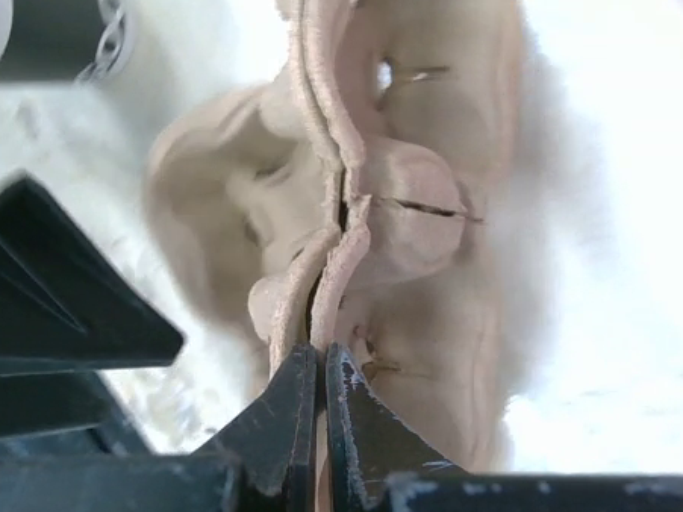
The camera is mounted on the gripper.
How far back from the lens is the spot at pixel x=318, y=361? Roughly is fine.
That's 5 inches.

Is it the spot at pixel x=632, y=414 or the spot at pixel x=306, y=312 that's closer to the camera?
the spot at pixel x=306, y=312

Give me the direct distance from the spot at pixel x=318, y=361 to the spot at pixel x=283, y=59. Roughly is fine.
Around 8 inches, point to point.

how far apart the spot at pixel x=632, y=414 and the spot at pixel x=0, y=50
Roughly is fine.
The distance is about 13 inches.

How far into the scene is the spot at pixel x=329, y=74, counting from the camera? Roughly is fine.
It's roughly 6 inches from the lens.

